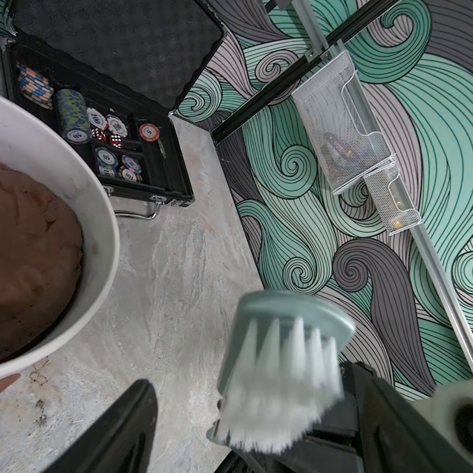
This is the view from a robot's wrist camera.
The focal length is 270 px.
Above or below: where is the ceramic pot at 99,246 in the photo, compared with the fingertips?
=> above
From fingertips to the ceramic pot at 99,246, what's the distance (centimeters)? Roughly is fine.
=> 23
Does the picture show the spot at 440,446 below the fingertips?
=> yes
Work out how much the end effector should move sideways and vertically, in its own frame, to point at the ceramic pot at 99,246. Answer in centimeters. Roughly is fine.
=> left: 16; down: 3
